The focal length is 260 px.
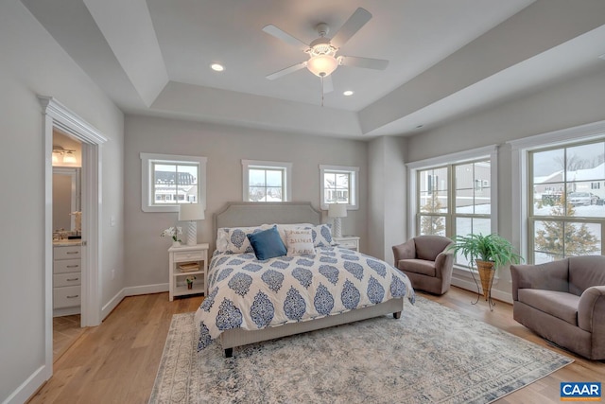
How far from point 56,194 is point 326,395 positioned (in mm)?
4518

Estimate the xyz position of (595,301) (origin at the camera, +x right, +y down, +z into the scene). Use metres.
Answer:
(2.41, 0.82, 2.13)

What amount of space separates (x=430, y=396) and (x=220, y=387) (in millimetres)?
1506

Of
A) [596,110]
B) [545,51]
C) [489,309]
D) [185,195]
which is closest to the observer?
[545,51]

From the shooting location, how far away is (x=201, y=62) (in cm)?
308

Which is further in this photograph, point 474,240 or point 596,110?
point 474,240

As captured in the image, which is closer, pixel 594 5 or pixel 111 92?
pixel 594 5

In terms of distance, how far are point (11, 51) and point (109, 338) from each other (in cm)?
258

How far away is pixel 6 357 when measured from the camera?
163 centimetres

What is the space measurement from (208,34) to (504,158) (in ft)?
13.3

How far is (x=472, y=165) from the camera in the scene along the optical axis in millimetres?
4234

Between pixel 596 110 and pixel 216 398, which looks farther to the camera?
pixel 596 110

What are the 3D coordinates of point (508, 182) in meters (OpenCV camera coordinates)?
(2.87, -0.28, 3.61)

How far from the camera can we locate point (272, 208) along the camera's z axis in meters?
4.63

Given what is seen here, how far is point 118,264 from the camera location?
366 centimetres

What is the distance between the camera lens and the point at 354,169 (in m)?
5.42

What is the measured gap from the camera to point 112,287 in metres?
3.44

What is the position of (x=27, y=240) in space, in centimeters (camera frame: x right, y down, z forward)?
(-198, 28, 186)

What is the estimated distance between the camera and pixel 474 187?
4195 mm

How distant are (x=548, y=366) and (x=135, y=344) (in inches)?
145

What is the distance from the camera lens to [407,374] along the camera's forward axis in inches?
80.6

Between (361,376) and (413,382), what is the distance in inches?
15.1

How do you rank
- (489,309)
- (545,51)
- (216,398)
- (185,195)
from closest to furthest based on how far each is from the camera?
(216,398) < (545,51) < (489,309) < (185,195)
